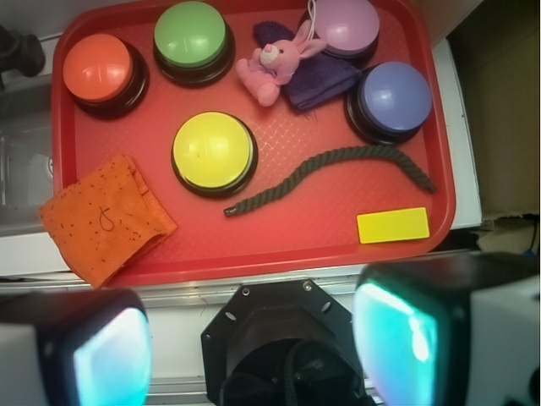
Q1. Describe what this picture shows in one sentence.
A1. A red tray seen from above holds several colorful round buttons, a pink toy bunny, folded cloths, a piece of dark rope and a yellow block, with parts of a gripper at the bottom edge.

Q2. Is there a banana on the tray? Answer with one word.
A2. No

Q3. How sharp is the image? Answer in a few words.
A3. Slightly soft and hazy

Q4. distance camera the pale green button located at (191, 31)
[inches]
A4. 10.3 inches

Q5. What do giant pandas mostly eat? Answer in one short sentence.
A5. Giant pandas mostly eat bamboo.

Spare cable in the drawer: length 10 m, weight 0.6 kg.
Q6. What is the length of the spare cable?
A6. The spare cable is 10 m long.

